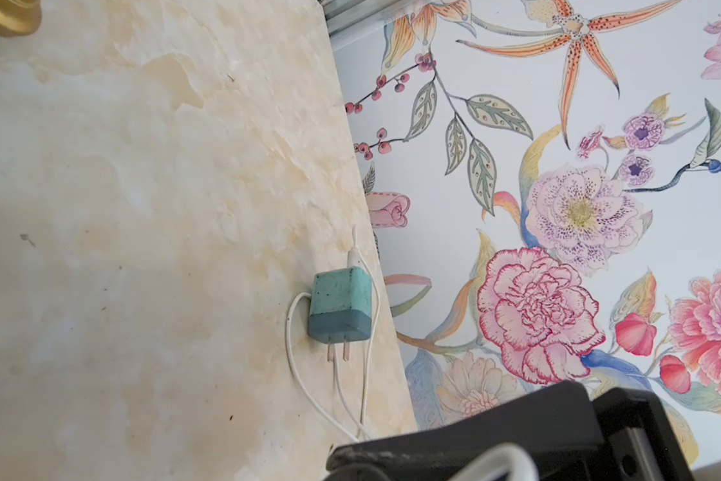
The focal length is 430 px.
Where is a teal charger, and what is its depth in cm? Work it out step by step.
Pixel: (339, 316)
Edge pixels: (339, 269), (339, 342)
Size in the image = 342 − 269 = 73 px
Actual size ≈ 4.9 cm
Distance = focal length × actual size / size in the image = 430 × 4.9 / 73 = 28.9 cm
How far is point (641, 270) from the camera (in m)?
0.479
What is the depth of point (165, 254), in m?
0.205
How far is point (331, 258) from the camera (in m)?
0.381
